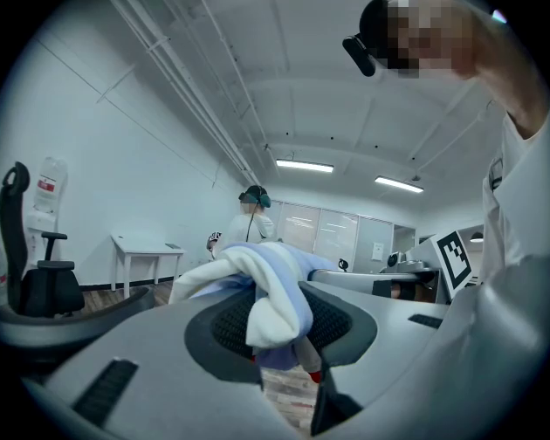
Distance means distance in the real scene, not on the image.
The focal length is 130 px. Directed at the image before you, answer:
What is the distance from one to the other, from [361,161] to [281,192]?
222.4 centimetres

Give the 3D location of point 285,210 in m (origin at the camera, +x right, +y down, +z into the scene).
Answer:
(0.288, -0.244, 3.464)

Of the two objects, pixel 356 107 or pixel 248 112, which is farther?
pixel 248 112

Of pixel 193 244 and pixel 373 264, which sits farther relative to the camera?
pixel 373 264

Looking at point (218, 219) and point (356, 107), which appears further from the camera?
point (218, 219)

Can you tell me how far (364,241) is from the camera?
2.933 m

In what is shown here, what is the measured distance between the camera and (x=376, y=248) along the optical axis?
2824 millimetres

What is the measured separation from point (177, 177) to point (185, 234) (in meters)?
0.974

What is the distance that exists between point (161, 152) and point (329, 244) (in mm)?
3723

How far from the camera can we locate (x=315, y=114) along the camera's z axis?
80.09 inches

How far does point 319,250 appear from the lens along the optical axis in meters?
3.115

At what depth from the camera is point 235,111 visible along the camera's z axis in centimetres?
179.4

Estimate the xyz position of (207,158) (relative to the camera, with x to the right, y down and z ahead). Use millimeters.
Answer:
(-1293, -1177, 2224)

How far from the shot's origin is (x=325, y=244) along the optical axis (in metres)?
3.120

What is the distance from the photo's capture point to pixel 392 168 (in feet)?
8.086

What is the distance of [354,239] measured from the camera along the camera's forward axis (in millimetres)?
2998

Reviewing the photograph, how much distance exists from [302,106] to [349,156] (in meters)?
1.434

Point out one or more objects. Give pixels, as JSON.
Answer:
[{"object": "black chair", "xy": [48, 290]}]
